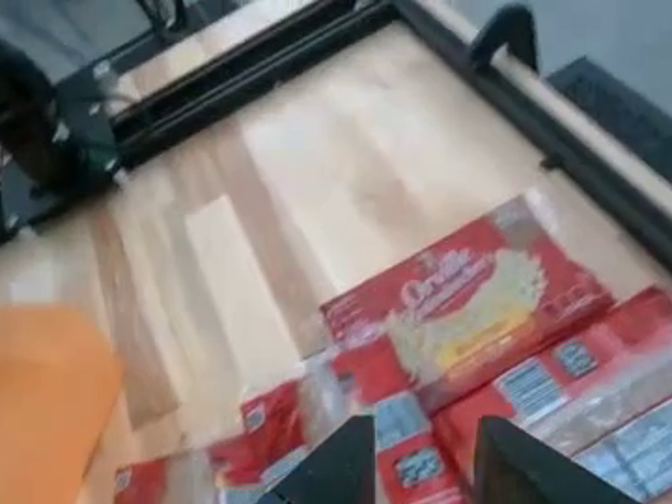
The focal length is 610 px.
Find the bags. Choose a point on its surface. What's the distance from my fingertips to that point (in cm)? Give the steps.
Where the fingertips would meet: pixel (427, 442), depth ≈ 10.9 cm
Bags: pixel (484, 327), depth ≈ 37.1 cm
Ahead = object depth - fingertip depth = 37.1 - 10.9 = 26.2 cm
Right of the fingertips ≈ 6.0 cm
Down from the fingertips ≈ -2.6 cm
Straight-line distance = √(ahead² + right² + down²) = √(26.2² + 6.0² + (-2.6)²) = 27.0 cm
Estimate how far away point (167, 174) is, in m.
0.579
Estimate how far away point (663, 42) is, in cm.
169.2
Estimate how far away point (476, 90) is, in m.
0.515
